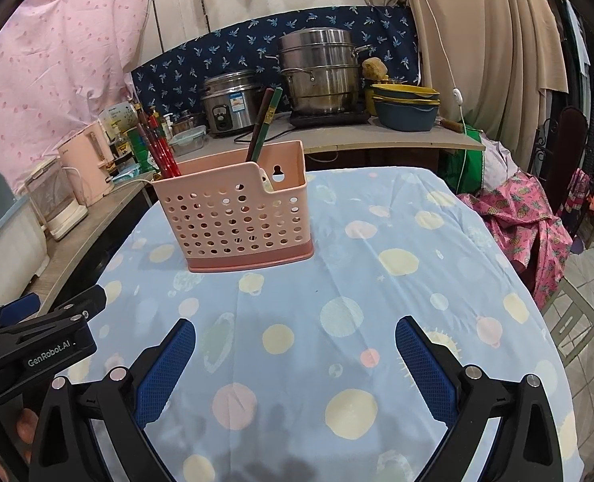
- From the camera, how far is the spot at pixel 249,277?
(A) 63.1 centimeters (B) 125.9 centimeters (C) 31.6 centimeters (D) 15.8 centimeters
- (C)
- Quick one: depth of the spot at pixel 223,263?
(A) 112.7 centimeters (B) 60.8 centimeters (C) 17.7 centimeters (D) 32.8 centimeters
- (D)
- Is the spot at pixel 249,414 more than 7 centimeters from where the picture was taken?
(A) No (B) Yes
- (B)
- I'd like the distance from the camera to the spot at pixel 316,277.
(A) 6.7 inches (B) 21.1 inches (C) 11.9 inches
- (C)
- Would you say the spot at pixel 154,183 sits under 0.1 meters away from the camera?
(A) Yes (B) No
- (B)
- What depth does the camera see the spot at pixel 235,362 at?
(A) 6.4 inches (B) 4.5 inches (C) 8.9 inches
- (C)
